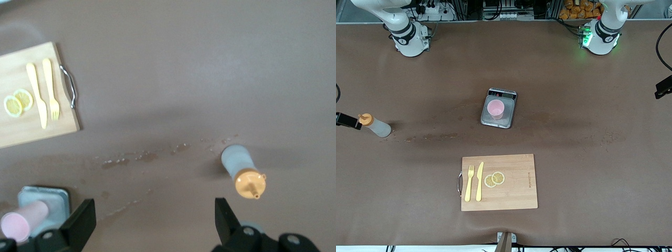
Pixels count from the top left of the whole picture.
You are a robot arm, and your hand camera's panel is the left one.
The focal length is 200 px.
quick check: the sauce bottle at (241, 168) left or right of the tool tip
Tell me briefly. Right.
